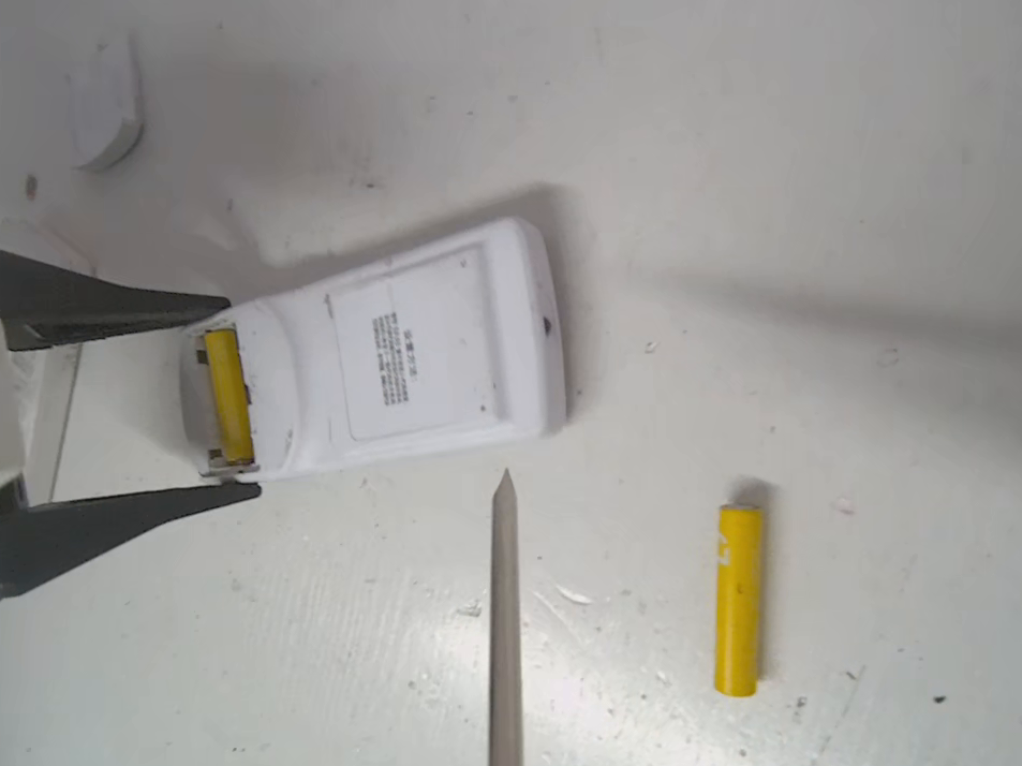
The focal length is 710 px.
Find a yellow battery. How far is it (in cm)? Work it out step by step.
Location: (738, 593)
Edge pixels: (736, 695), (741, 506)
Span in the image = √((741 - 736)² + (695 - 506)²) = 189 px
Physical span ≈ 4.2 cm
Distance = focal length × physical span / span in the image = 710 × 4.2 / 189 = 15.8 cm
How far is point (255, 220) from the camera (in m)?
0.254
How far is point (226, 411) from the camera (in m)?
0.251
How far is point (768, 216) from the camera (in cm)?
16.5
